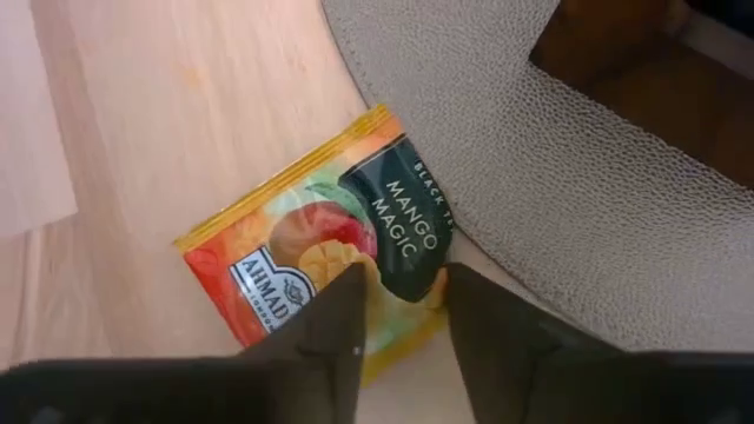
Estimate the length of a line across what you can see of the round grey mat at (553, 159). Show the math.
Physical size ≈ 5.2 cm
Edges: (474, 240), (605, 108)
Size in pixels = sqrt((605 - 474)^2 + (240 - 108)^2) = 186 px
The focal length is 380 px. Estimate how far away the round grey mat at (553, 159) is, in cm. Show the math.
Depth = focal length * physical size / size in pixels = 380 * 5.2 / 186 = 10.6 cm
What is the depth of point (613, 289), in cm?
10.2
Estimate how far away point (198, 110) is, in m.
0.12
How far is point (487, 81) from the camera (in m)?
0.11
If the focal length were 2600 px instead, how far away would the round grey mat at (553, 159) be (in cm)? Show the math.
Depth = focal length * physical size / size in pixels = 2600 * 5.2 / 186 = 72.7 cm
